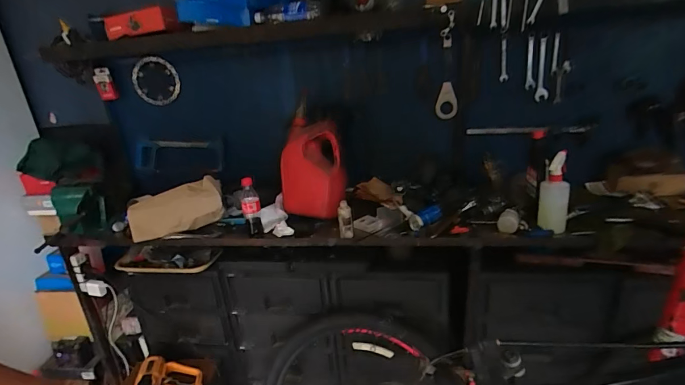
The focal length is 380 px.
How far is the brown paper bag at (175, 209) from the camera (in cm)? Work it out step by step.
Edges: (128, 225), (221, 194)
Physical span parallel to the image plane ≈ 33.0 cm
Span in pixels = √((221 - 128)² + (225 - 194)²) = 98 px
Depth = focal length · physical span / span in pixels = 380 · 33.0 / 98 = 128.0 cm
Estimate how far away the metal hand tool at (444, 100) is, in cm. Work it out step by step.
Edges: (446, 81), (446, 119)
Physical span parallel to the image plane ≈ 13.4 cm
Span in pixels = 119 - 81 = 38 px
Depth = focal length · physical span / span in pixels = 380 · 13.4 / 38 = 134.0 cm
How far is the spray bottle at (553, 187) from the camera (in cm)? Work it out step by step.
Edges: (561, 150), (554, 234)
Physical span parallel to the image plane ≈ 23.5 cm
Span in pixels = √((561 - 554)² + (234 - 150)²) = 84 px
Depth = focal length · physical span / span in pixels = 380 · 23.5 / 84 = 106.3 cm
